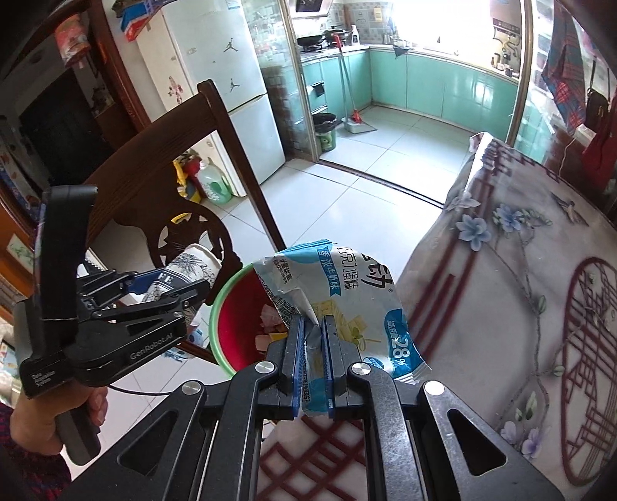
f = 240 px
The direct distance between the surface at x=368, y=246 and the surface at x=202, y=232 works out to 0.94 metres.
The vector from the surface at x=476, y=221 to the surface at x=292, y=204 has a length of 1.29 metres.
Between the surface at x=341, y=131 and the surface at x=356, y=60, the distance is 0.83 metres.
